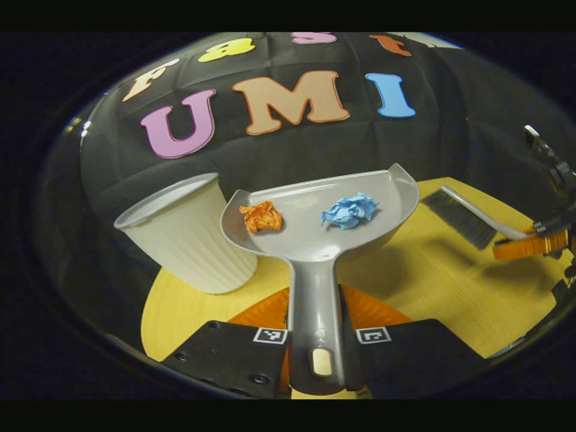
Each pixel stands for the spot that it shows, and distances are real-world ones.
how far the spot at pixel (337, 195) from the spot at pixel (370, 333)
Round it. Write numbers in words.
eighteen centimetres
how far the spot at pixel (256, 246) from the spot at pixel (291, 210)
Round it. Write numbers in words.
seven centimetres
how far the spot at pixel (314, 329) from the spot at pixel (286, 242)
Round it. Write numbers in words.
eleven centimetres
